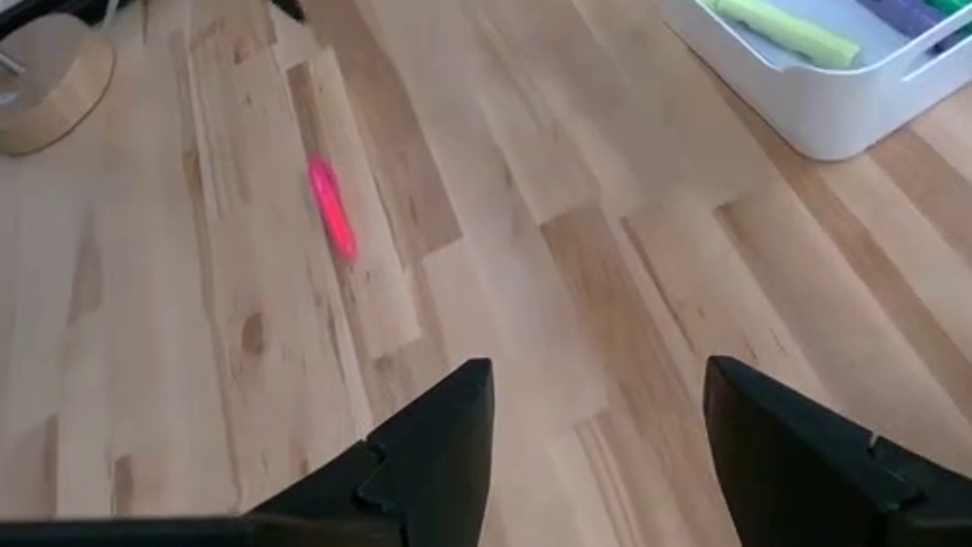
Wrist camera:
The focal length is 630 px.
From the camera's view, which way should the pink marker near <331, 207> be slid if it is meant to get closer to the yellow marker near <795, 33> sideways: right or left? Right.
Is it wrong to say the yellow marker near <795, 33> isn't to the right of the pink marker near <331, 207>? Yes.
